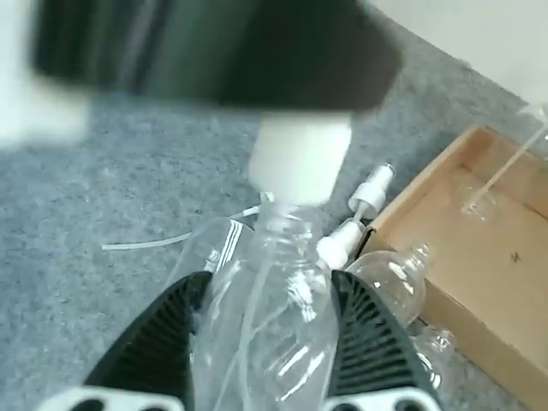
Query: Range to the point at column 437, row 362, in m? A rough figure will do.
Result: 0.22
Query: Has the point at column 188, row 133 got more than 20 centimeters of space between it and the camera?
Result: yes
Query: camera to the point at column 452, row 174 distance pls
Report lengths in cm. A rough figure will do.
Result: 32
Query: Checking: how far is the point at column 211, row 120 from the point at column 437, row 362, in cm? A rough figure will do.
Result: 24
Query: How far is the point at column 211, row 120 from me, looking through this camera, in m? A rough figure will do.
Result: 0.33
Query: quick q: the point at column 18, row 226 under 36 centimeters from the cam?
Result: yes
